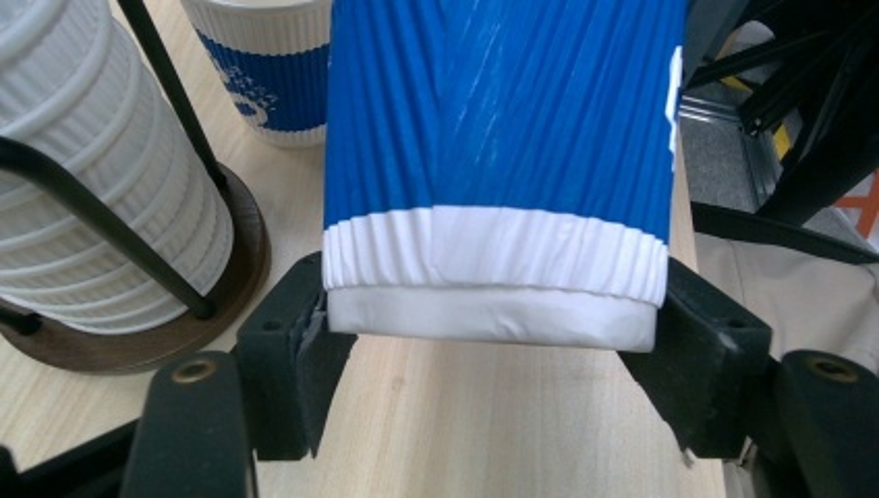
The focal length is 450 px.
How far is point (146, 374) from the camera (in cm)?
18.3
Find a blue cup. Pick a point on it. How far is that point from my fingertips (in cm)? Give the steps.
Where the fingertips would meet: pixel (478, 279), depth ≈ 11.4 cm
Blue cup: pixel (498, 125), depth ≈ 6.1 cm
Forward = object depth - fingertip depth = 6.1 - 11.4 = -5.3 cm
Right of the fingertips ≈ -0.2 cm
Down from the fingertips ≈ -2.4 cm
Distance = sqrt(forward^2 + right^2 + down^2) = sqrt((-5.3)^2 + (-0.2)^2 + (-2.4)^2) = 5.8 cm
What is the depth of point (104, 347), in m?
0.176
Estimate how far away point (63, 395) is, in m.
0.176
